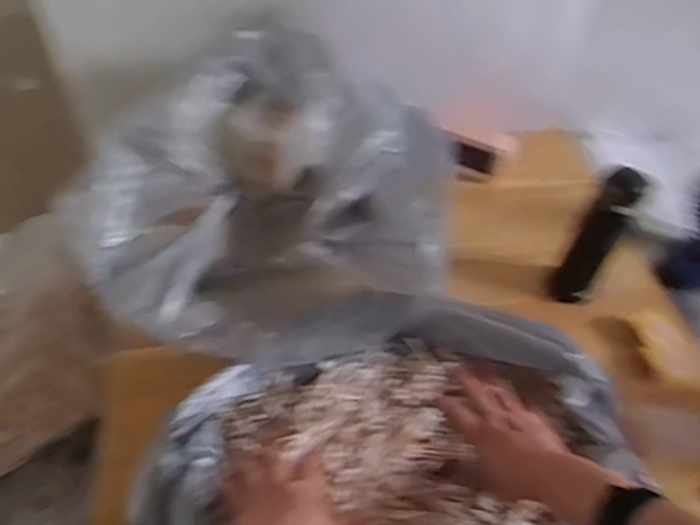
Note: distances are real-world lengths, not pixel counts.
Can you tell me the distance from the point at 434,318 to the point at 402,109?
402 millimetres

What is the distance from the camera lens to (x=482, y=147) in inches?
37.85

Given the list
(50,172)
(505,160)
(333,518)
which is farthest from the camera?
(50,172)

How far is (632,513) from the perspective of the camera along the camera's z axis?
503mm

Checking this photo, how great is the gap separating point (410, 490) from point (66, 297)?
0.685 metres

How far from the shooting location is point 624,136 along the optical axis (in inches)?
47.32

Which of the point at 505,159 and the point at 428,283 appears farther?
the point at 505,159

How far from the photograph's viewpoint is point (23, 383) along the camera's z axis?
3.131 ft

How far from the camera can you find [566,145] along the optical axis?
104.7 centimetres

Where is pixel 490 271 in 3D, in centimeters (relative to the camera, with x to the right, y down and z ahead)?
(22.3, 1.4, 93.7)

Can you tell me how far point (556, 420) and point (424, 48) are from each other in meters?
0.811

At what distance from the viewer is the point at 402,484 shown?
1.961ft

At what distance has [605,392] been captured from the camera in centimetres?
64.7

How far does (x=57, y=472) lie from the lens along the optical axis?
94.8cm

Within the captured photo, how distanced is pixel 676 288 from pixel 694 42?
415 mm

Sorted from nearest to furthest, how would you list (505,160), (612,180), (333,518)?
(333,518)
(612,180)
(505,160)

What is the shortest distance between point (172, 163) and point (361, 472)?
1.394ft

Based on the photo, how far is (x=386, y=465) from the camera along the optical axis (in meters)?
0.610

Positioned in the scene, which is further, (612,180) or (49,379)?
(49,379)

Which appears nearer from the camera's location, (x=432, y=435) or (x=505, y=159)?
(x=432, y=435)

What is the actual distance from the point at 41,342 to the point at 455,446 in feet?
2.367

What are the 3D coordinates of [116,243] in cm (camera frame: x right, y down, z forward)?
(-27.8, -2.3, 69.0)

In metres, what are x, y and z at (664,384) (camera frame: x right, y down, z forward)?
(0.411, 0.159, 0.774)
